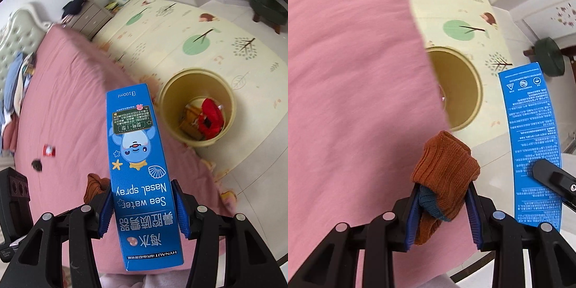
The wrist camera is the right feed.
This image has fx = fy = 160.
Query: Of the two, the spot at pixel (575, 130) and the bunched orange sock @ (444, 174), which is closest to the camera? Reply in plain English.
Result: Of the spot at pixel (575, 130) and the bunched orange sock @ (444, 174), the lower depth value goes to the bunched orange sock @ (444, 174).
Query: Which of the two, the pink bed @ (325, 107) or the spot at pixel (567, 160), is further from the camera? Reply in plain English.
Result: From the camera's viewpoint, the farther of the pink bed @ (325, 107) and the spot at pixel (567, 160) is the spot at pixel (567, 160).
Query: dist the spot at pixel (567, 160) to the pink bed @ (325, 107)? Reply in plain English.
Result: The straight-line distance between the spot at pixel (567, 160) and the pink bed @ (325, 107) is 1627 mm.
Query: Depth-wise, which is further back, the spot at pixel (565, 136) or the spot at pixel (469, 17)? Reply in plain English.
Result: Given the spot at pixel (565, 136) and the spot at pixel (469, 17), the farther one from the lens is the spot at pixel (565, 136).
Query: distance camera the spot at pixel (352, 186)
Reply in plain English.
Result: The camera is separated from the spot at pixel (352, 186) by 162 mm.
Query: What's the distance to the spot at pixel (451, 246) from the camera position? Reply in plain English.
Result: The estimated depth of the spot at pixel (451, 246) from the camera is 220 mm.
Query: How far off is the spot at pixel (555, 103) from whoever took this picture? Reply in plain English.
Result: The spot at pixel (555, 103) sits 1197 mm from the camera.
